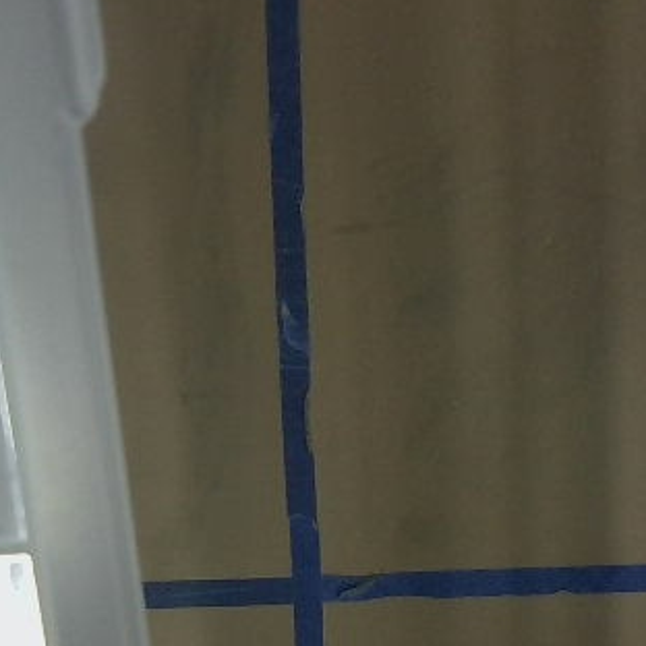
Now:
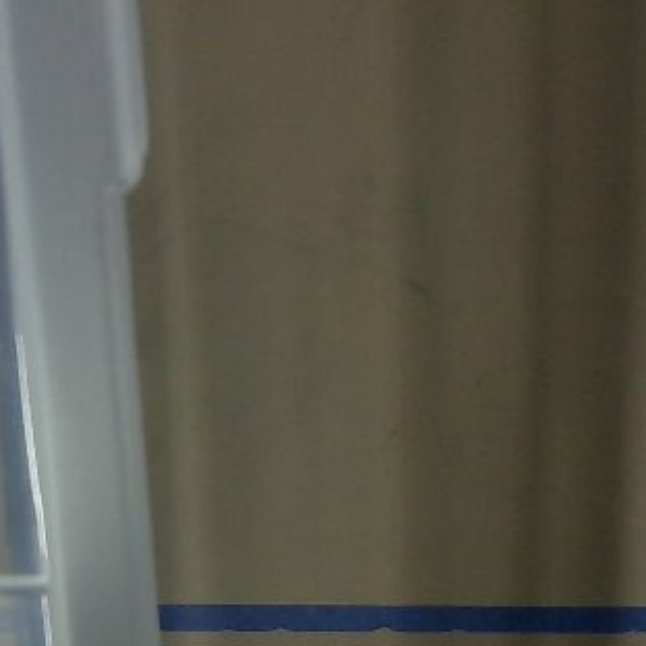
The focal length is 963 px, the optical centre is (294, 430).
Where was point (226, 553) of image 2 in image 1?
[508, 516]
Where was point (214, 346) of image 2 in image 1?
[499, 303]
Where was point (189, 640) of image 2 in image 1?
[465, 607]
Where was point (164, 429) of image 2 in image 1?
[446, 391]
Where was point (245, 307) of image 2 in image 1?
[532, 261]
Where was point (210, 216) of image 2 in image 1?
[498, 168]
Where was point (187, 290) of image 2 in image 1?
[473, 246]
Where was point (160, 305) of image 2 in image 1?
[445, 263]
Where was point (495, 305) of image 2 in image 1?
out of view
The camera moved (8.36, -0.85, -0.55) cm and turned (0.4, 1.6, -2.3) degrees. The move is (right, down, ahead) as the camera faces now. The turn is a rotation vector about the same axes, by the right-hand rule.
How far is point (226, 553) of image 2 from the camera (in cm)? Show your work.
Same point in image 1: (508, 516)
Lens distortion: small
Corrected for the turn = (508, 516) rotated by (-0.4, -1.6, 2.3) degrees = (476, 530)
Shift in x = 476 - 226 = 250 px
Pixels from centre = 476 - 294 = 182 px
Depth = (focal length · move right - pixels from centre · move ahead) / shift = (963 · 8.36 - 182 · (-0.55)) / 250 = (8050.68 - (-100.1)) / 250 = 8150.78 / 250 = 32.6 cm
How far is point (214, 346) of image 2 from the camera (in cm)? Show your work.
Same point in image 1: (499, 303)
Lens distortion: small
Corrected for the turn = (499, 303) rotated by (-0.4, -1.6, 2.3) degrees = (476, 318)
Shift in x = 476 - 214 = 262 px
Pixels from centre = 476 - 294 = 182 px
Depth = (focal length · move right - pixels from centre · move ahead) / shift = (963 · 8.36 - 182 · (-0.55)) / 262 = (8050.68 - (-100.1)) / 262 = 8150.78 / 262 = 31.1 cm
